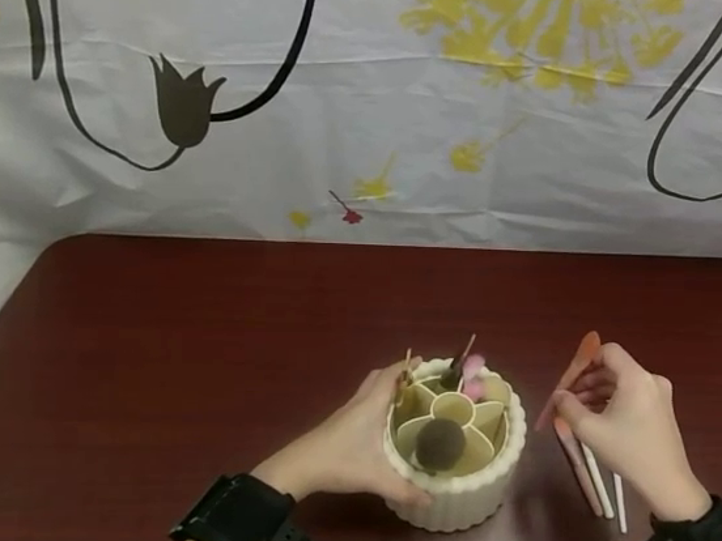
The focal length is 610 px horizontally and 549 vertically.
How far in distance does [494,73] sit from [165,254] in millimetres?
490

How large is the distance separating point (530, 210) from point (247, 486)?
0.445 metres

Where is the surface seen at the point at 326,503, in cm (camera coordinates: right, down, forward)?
(-2.6, 22.4, 56.4)

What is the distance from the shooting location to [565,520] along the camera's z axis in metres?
0.537

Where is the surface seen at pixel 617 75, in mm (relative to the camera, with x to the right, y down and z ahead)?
(235, -200, 525)

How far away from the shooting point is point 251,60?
1.819ft

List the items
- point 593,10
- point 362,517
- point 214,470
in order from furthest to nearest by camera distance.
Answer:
point 214,470 > point 362,517 > point 593,10

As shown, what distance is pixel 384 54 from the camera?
0.560 meters

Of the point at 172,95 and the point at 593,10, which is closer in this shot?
the point at 593,10

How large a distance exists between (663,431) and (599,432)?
41mm

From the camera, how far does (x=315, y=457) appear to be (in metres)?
0.465

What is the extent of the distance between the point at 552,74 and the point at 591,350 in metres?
0.298

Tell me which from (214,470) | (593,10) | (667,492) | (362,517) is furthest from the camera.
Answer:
(214,470)

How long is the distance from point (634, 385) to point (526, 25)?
1.165 feet

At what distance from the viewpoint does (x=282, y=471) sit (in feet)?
1.510

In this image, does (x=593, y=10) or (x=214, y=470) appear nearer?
(x=593, y=10)

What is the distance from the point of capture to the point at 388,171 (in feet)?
2.239

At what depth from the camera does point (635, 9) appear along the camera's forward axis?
1.537 feet

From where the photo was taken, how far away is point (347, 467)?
1.511ft

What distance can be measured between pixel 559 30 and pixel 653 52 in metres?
0.087

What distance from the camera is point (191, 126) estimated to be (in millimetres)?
625

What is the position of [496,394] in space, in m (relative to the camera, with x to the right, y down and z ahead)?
(0.111, 0.112, 0.495)

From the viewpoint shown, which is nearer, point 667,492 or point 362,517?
point 667,492
